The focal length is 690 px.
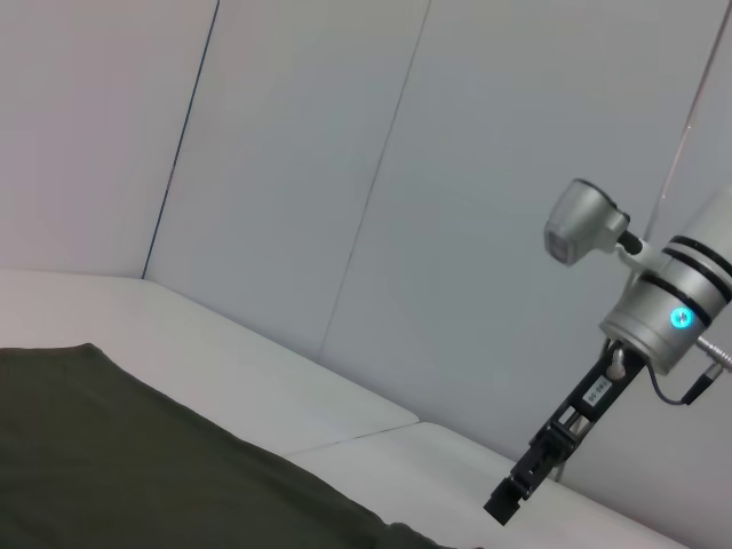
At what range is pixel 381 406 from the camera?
929mm

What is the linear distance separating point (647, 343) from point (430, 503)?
0.884ft

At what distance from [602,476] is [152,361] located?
1.777 ft

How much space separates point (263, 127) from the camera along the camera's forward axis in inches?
43.27

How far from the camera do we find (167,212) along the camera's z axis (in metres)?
1.194

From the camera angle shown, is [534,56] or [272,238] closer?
[534,56]

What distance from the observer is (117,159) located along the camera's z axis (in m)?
1.092

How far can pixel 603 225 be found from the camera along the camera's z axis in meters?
0.527

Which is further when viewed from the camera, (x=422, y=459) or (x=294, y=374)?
(x=294, y=374)

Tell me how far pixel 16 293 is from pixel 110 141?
11.29 inches

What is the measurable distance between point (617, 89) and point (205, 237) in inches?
26.13

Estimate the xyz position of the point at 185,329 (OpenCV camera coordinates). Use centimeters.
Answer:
(-24.5, 7.2, 99.2)

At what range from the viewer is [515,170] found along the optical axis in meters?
0.889

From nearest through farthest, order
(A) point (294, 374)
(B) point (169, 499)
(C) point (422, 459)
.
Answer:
(B) point (169, 499) → (C) point (422, 459) → (A) point (294, 374)

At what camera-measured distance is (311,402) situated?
856mm

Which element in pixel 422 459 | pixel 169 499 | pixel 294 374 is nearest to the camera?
pixel 169 499

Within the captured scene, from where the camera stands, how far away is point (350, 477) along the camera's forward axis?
2.192ft

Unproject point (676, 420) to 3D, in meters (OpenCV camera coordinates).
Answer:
(0.354, 0.157, 0.783)

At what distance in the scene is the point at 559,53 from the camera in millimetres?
866

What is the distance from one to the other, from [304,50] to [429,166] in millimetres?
285

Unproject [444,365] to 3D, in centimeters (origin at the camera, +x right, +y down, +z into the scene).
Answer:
(11.5, 11.6, 93.2)

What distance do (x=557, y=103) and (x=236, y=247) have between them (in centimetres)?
53.8

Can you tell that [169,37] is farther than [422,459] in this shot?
Yes
